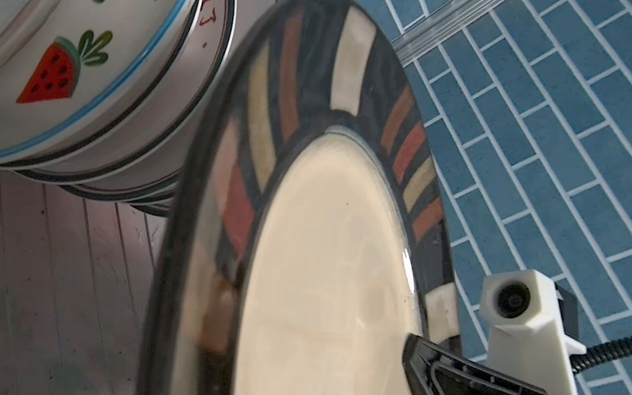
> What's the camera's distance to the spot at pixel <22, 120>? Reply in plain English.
I'd say 0.179 metres.
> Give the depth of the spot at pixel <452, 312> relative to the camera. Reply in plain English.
The spot at pixel <452, 312> sits about 0.228 metres away.
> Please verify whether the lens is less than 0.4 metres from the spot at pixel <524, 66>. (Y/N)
N
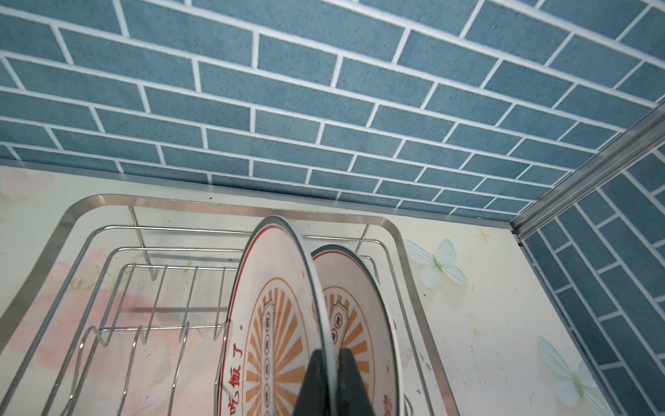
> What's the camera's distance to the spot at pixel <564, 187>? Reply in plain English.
I'd say 0.501 metres.
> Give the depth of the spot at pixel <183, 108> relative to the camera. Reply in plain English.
The spot at pixel <183, 108> sits about 0.324 metres away.
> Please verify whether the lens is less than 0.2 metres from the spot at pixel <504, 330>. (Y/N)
N
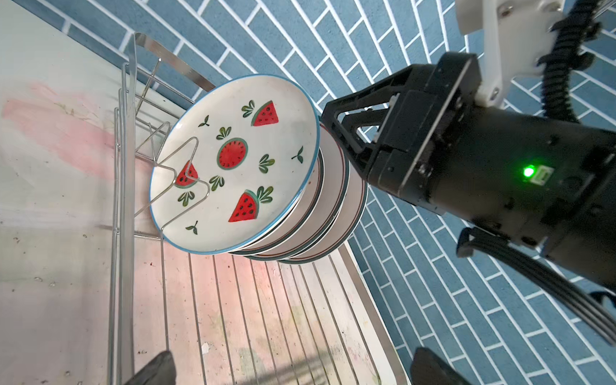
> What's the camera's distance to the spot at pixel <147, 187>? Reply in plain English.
I'd say 0.295 metres.
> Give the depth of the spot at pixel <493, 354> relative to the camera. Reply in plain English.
The spot at pixel <493, 354> sits about 0.554 metres away.
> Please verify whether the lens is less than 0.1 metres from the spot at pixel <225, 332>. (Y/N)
N
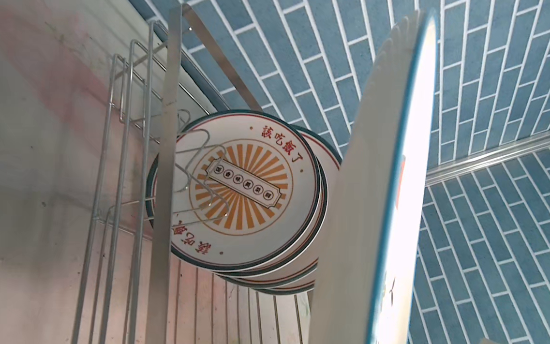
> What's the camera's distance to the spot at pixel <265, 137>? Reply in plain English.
I'd say 0.395 metres.
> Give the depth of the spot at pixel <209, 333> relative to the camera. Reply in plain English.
The spot at pixel <209, 333> sits about 0.407 metres away.
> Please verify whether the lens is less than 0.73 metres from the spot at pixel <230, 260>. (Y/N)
Y
